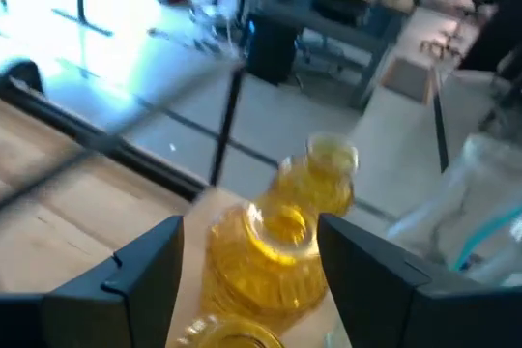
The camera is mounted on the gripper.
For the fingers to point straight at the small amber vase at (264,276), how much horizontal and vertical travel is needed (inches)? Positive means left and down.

[-0.4, 2.0]

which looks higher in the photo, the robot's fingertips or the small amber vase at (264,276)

the robot's fingertips

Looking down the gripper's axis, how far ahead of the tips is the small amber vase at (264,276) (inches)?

1.4

